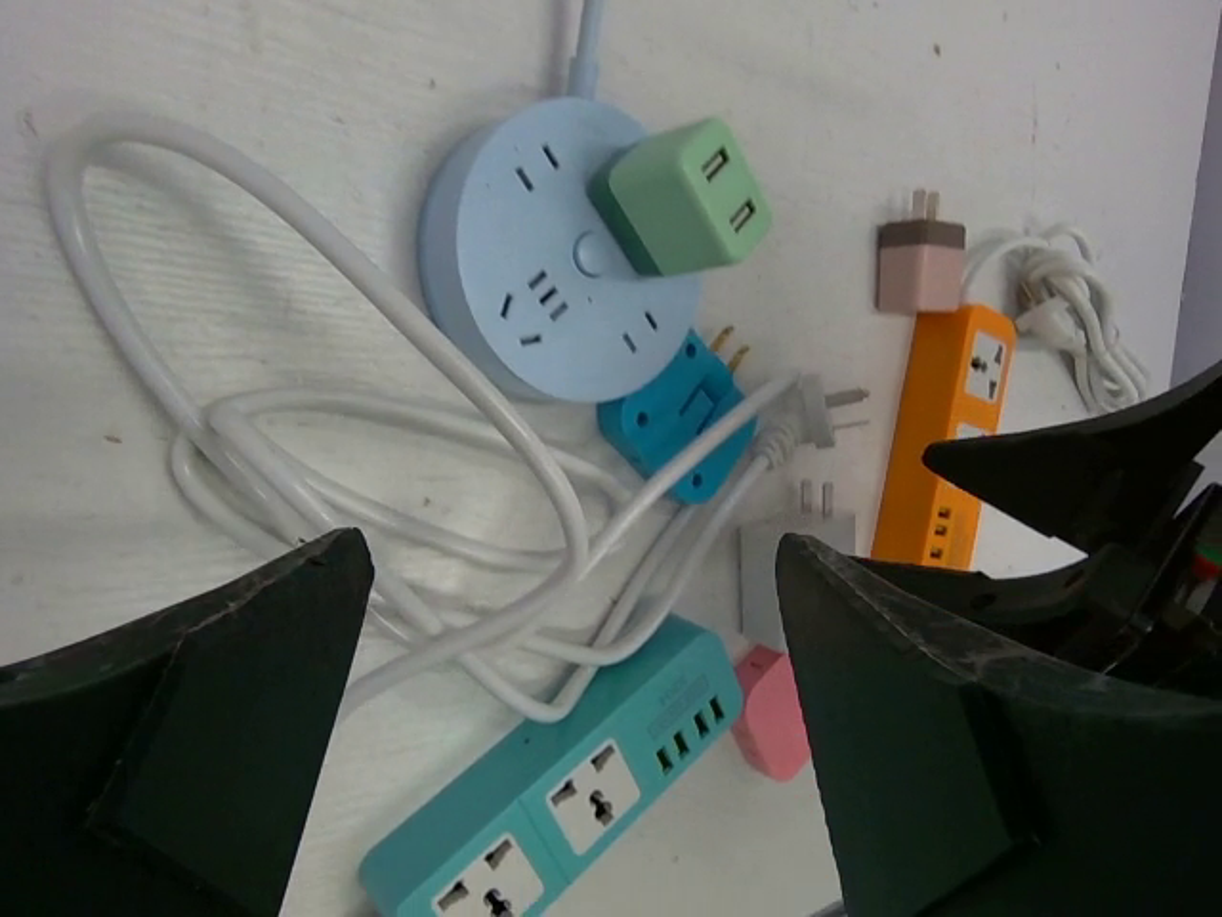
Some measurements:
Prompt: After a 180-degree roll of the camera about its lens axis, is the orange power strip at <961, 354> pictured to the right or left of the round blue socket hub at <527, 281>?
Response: left

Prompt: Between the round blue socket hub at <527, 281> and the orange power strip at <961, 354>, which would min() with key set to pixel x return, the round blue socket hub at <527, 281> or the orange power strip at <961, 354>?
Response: the round blue socket hub

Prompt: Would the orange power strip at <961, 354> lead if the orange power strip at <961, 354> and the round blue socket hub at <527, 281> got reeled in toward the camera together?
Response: no

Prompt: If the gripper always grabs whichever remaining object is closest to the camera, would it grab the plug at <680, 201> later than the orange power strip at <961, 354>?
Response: no

